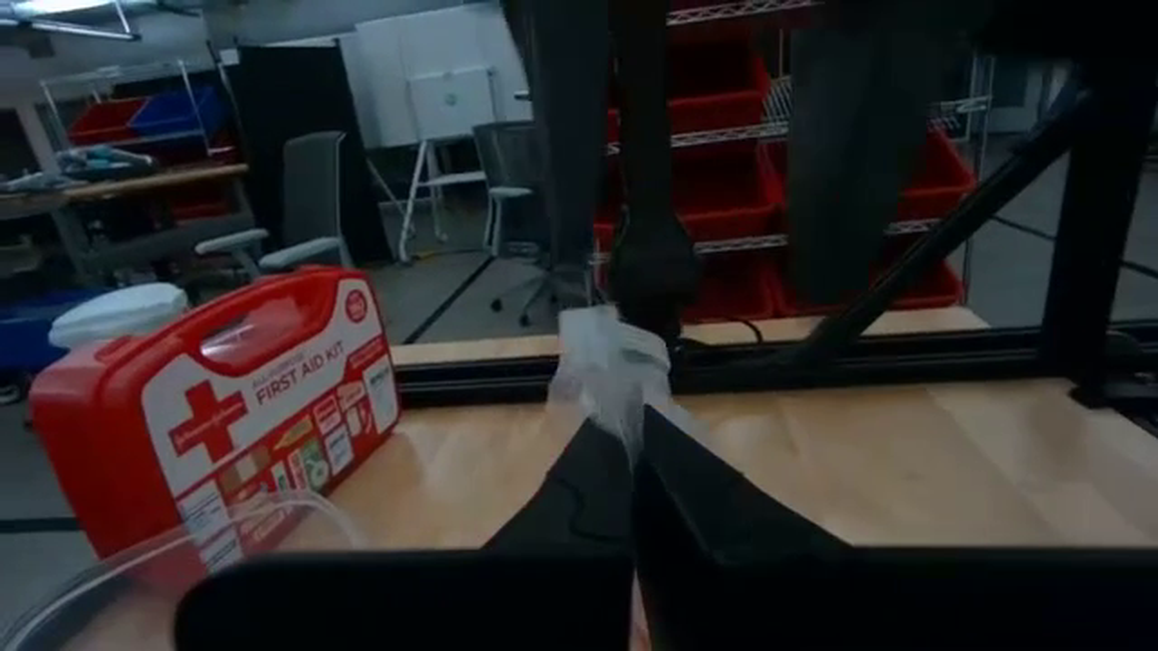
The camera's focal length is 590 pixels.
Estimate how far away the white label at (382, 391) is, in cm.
57.2
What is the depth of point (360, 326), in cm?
51.5
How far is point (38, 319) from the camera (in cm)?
253.2
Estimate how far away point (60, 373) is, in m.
0.35
